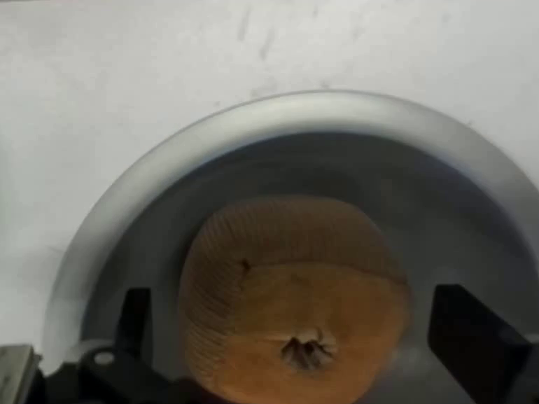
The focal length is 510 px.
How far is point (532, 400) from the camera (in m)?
0.095
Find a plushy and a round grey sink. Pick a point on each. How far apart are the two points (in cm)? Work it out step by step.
Plushy: at (292, 316), depth ≈ 13.8 cm
Round grey sink: at (334, 111), depth ≈ 13.8 cm
Offset in the image plane ≈ 5.6 cm
Depth offset = 13.8 − 13.8 = 0.0 cm
Straight-line distance = √(offset in the image plane² + depth offset²) = √(5.6² + 0.0²) = 5.6 cm
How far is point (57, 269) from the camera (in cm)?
14.9
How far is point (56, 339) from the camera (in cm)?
14.9
